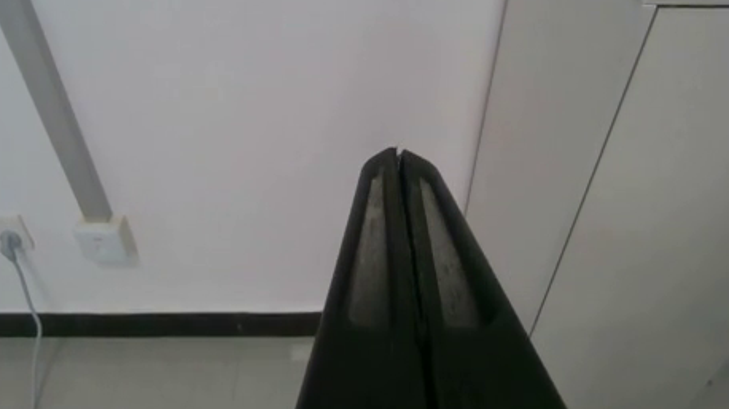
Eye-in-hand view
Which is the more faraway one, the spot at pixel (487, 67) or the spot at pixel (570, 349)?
the spot at pixel (487, 67)

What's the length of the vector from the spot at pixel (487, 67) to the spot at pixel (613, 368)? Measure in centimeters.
36.3 cm

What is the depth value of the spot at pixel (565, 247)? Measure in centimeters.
42.8 cm

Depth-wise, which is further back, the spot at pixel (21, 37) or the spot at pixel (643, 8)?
the spot at pixel (21, 37)

